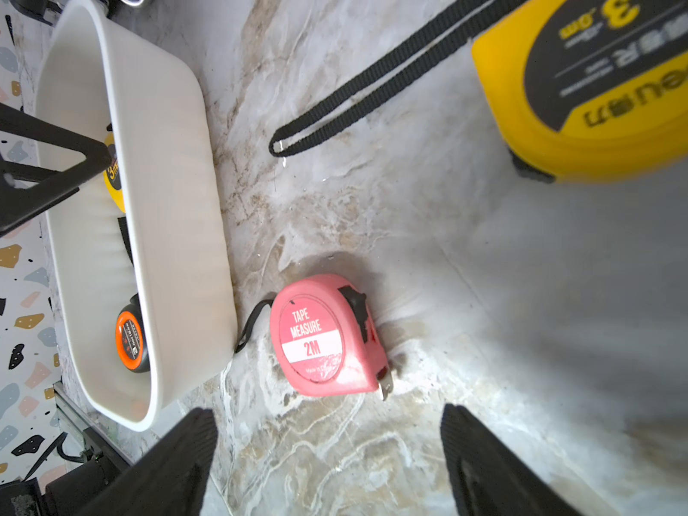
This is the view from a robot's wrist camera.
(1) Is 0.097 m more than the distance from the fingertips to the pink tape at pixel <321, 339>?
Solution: Yep.
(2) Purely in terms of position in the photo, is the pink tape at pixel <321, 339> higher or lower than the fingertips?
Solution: Higher.
